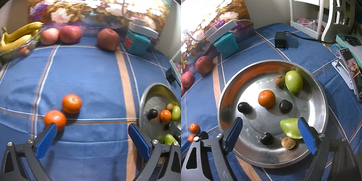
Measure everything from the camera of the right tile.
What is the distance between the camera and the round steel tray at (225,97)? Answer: Depth: 18.2 cm.
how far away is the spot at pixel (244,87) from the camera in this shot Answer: Maybe 21.4 cm.
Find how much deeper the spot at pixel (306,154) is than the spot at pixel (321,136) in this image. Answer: Close to 4.5 cm.
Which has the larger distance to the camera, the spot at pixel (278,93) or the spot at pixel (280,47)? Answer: the spot at pixel (280,47)
